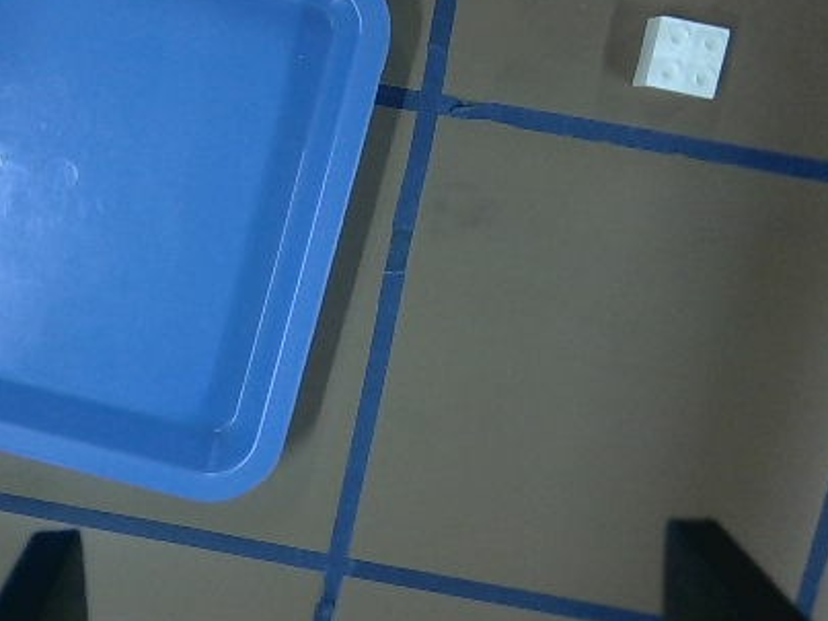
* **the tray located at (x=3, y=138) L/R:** Left.
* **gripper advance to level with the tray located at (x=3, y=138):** 32 cm.
